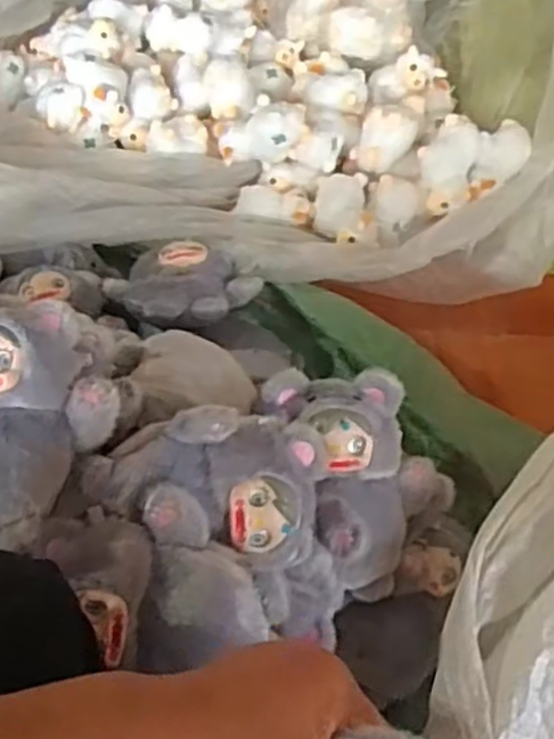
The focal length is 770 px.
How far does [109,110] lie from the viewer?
1001 millimetres

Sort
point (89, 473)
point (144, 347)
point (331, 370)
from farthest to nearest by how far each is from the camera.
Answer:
point (331, 370), point (144, 347), point (89, 473)

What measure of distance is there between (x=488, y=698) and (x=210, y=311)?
1.482 feet

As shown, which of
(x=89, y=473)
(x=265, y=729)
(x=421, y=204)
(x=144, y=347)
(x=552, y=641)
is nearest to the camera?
(x=265, y=729)

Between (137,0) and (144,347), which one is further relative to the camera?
(137,0)

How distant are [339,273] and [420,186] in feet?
0.669

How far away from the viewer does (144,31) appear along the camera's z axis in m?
1.100

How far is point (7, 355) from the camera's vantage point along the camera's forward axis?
0.544 metres

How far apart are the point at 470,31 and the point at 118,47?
1.629 ft

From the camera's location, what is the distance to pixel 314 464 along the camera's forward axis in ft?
2.098

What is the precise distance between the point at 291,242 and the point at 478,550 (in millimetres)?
430

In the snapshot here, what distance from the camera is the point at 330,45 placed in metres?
1.117

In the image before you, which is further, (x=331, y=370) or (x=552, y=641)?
(x=331, y=370)

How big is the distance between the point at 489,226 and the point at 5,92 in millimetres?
681

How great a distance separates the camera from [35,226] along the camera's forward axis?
0.860 meters

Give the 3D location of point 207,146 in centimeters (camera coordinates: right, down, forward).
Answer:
(-9.7, -30.0, 103.1)

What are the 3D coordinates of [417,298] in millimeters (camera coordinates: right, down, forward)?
(171, -90, 1000)

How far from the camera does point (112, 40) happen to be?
1.034m

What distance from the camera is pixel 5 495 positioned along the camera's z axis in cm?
50.9

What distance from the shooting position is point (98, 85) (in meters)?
0.997

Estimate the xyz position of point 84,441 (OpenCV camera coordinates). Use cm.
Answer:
(-14.3, 5.3, 55.6)

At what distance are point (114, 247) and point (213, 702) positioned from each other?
701 mm

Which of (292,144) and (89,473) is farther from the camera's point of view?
(292,144)
